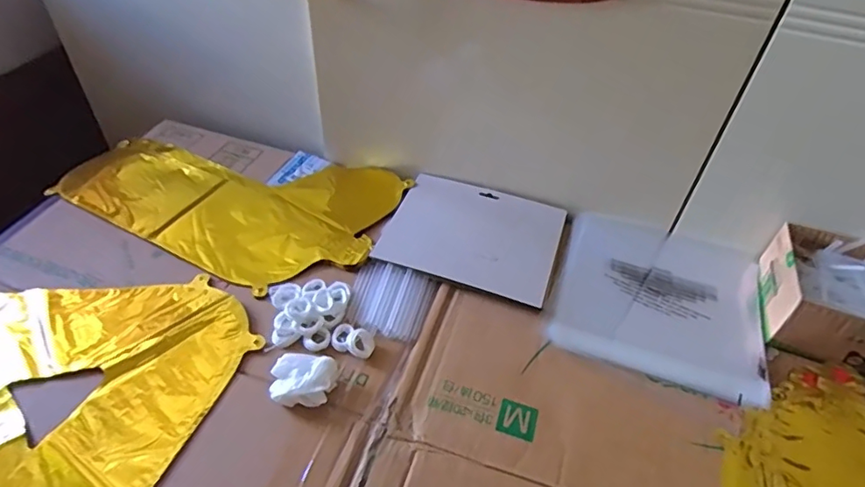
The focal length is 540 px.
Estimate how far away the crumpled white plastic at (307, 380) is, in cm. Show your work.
Opposite edges: (270, 372), (338, 372)
Real size ≈ 6.0 cm
Size in pixels = 338 - 270 = 68 px
Depth = focal length · real size / size in pixels = 540 · 6.0 / 68 = 47.6 cm
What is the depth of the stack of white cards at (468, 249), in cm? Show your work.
Opposite edges: (394, 213), (554, 263)
Real size ≈ 19.5 cm
Size in pixels = √((554 - 394)² + (263 - 213)²) = 168 px
Depth = focal length · real size / size in pixels = 540 · 19.5 / 168 = 62.7 cm
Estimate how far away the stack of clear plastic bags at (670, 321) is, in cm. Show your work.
Opposite edges: (547, 322), (769, 383)
Real size ≈ 25.3 cm
Size in pixels = √((769 - 547)² + (383 - 322)²) = 230 px
Depth = focal length · real size / size in pixels = 540 · 25.3 / 230 = 59.4 cm
